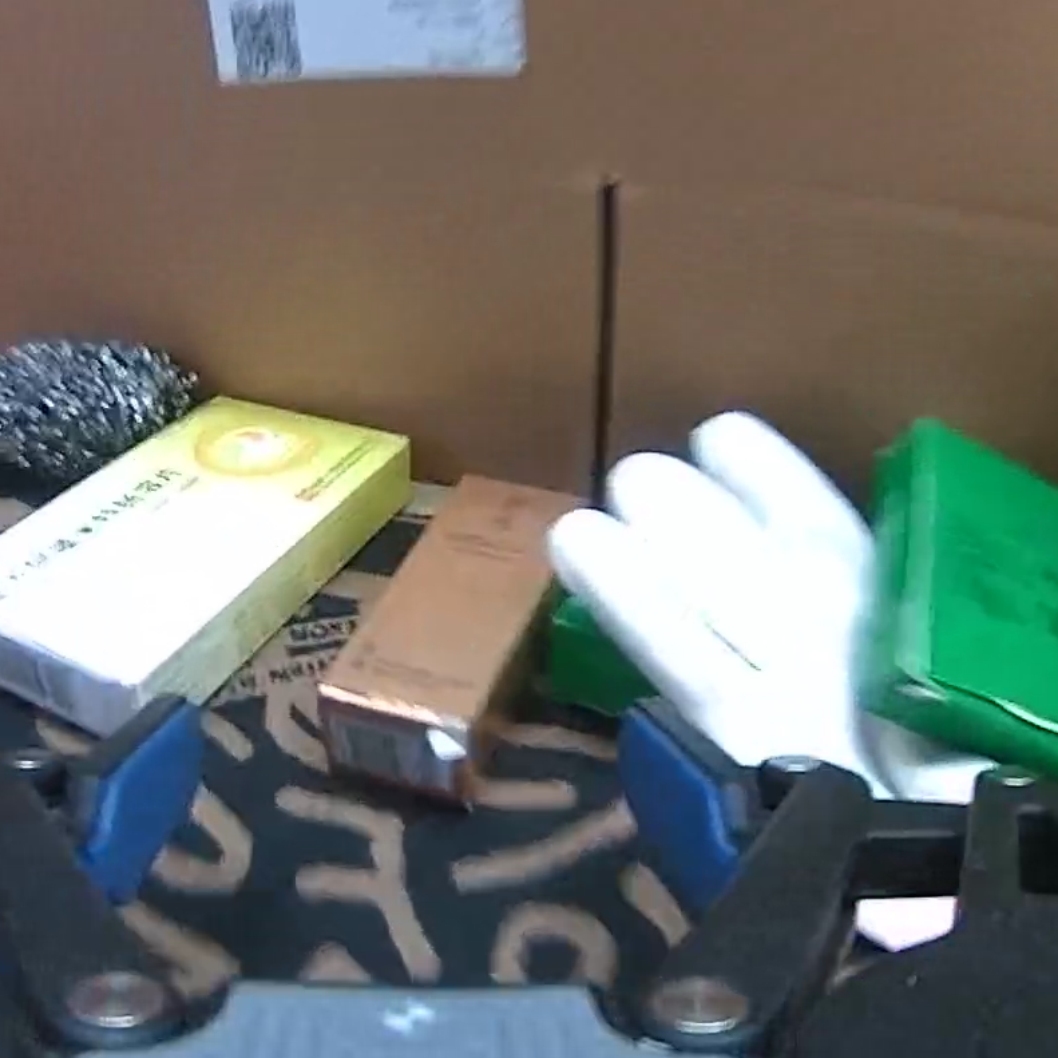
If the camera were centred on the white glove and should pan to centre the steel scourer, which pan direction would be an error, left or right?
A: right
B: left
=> A
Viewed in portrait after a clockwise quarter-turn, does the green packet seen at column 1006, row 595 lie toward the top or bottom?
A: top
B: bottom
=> B
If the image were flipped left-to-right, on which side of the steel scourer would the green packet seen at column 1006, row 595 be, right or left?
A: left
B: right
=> A
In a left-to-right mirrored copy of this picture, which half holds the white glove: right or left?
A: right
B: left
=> B
